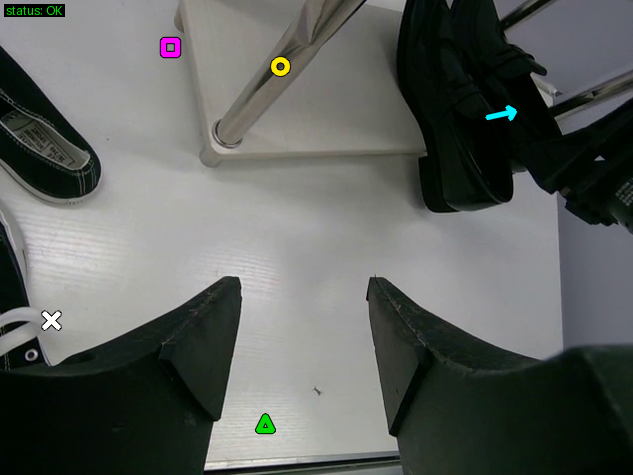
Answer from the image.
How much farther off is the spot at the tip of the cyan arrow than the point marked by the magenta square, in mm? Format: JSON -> {"value_mm": 74}
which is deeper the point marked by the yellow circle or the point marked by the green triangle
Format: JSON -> {"value": "point marked by the green triangle"}
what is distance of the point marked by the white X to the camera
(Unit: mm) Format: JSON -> {"value_mm": 336}
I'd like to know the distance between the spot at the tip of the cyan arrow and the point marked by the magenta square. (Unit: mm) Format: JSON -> {"value_mm": 427}
